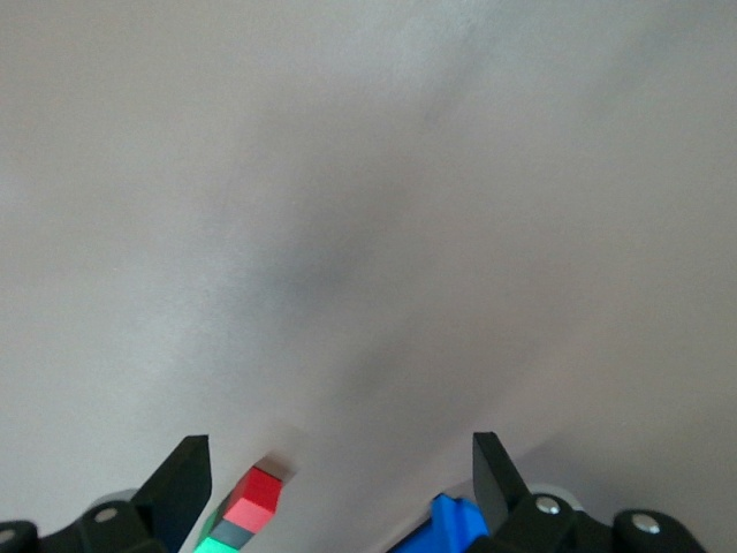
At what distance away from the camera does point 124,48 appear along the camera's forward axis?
0.909 ft

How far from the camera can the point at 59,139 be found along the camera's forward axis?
0.30 metres

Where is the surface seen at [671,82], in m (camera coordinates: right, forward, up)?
(0.187, 0.274, 0.122)

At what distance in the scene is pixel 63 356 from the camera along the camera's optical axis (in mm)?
382

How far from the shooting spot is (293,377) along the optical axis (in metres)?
0.38

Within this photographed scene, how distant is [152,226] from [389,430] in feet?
0.85

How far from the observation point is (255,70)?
0.918ft

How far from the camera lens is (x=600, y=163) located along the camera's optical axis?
296 mm

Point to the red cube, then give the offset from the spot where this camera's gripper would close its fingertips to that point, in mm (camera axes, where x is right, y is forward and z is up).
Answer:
[256, 499], offset (-93, 238, -141)

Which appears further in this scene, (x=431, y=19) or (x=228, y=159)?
(x=228, y=159)

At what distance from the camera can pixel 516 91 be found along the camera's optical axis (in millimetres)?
280

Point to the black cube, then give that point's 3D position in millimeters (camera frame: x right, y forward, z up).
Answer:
(237,532), at (-125, 416, -240)

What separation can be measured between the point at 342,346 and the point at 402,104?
7.49 inches

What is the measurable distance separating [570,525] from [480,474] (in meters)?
0.05

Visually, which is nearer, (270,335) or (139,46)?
(139,46)

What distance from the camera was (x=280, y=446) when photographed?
1.364 ft

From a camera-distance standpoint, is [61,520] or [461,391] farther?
[61,520]

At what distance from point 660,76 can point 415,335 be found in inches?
9.40

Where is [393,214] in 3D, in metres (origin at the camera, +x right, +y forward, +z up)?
(0.016, 0.317, 0.045)

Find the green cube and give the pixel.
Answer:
(215, 548)
